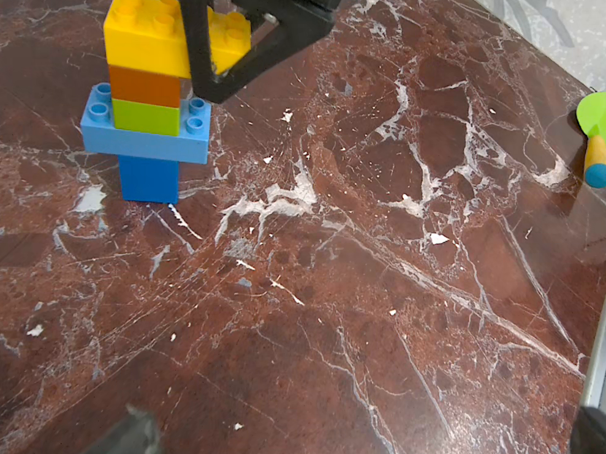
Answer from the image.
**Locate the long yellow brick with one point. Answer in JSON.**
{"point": [144, 36]}

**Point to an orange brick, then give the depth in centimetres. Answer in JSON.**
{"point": [144, 85], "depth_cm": 21}

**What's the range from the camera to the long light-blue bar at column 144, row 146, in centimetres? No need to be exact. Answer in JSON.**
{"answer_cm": 24}

